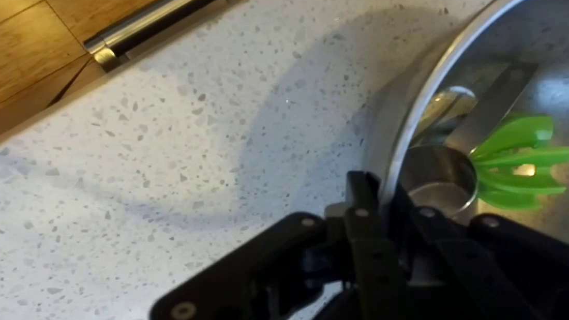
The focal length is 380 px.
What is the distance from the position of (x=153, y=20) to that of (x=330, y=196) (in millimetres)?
145

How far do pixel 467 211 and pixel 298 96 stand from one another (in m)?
0.102

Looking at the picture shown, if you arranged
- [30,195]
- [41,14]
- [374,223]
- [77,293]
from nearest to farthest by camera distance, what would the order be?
[374,223], [30,195], [77,293], [41,14]

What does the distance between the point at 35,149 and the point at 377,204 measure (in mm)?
137

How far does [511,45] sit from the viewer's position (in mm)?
185

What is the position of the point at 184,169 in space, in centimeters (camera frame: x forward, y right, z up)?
(18.2, -4.7, -0.4)

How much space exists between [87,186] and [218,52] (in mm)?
81

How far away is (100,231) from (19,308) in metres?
0.048

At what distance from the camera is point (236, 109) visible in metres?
0.182

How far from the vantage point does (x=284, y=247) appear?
10.7 centimetres

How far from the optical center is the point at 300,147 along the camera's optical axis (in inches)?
7.94

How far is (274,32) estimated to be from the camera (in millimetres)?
177

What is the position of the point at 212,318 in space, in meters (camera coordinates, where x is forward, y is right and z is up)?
(0.084, -0.016, -0.035)

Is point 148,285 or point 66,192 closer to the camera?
point 66,192

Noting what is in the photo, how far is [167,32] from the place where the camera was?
0.228 meters

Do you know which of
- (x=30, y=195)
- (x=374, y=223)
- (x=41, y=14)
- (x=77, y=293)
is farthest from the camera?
(x=41, y=14)

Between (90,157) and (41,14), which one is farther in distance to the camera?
(41,14)

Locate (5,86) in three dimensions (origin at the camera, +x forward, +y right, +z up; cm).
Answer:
(90.9, -64.5, 17.1)

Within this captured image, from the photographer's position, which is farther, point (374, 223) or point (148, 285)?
point (148, 285)

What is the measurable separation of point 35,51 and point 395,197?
3.356 feet

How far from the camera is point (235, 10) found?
0.168 m

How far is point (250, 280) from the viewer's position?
9.4 centimetres

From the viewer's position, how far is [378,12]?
194 mm
